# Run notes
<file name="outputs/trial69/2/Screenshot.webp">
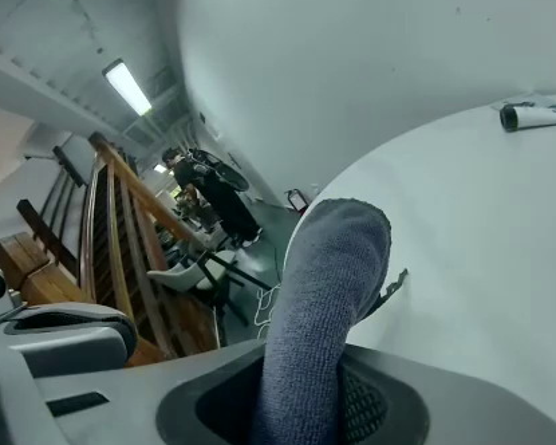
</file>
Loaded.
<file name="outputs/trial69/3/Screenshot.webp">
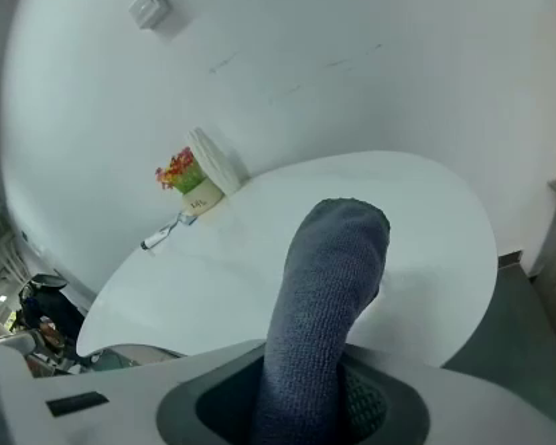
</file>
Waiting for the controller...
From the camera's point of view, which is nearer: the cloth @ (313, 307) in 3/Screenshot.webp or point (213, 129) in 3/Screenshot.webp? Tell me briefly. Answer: The nearer one is the cloth @ (313, 307) in 3/Screenshot.webp.
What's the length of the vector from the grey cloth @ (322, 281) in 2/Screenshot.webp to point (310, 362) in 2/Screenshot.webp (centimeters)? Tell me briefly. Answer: ~3.4 cm
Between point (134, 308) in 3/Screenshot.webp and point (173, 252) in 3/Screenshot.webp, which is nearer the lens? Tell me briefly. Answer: That's point (134, 308) in 3/Screenshot.webp.
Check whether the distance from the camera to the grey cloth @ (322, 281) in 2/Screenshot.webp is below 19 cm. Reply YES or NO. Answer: YES
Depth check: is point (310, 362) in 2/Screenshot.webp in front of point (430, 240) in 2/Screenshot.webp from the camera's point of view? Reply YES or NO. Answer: YES
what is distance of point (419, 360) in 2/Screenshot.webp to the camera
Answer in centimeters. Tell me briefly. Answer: Roughly 10.5 cm.
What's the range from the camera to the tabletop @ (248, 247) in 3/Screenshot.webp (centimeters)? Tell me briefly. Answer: It's about 32.8 cm away.
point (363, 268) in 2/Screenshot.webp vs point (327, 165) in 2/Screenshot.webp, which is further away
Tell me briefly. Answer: It would be point (327, 165) in 2/Screenshot.webp.
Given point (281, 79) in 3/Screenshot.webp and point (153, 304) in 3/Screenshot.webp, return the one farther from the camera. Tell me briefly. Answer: Point (281, 79) in 3/Screenshot.webp sits farther back.
